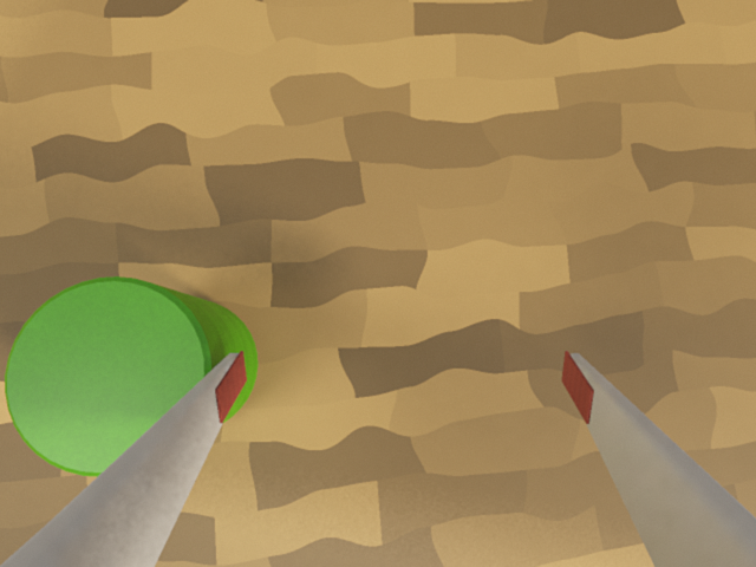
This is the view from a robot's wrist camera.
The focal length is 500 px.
Let me know the depth of the cylinder located at (x=113, y=366).
A) 0.10 m B) 0.06 m C) 0.04 m D) 0.02 m
A
If the gripper were to line up with the cylinder located at (x=113, y=366), would it shift left or right?
A) left B) right
A
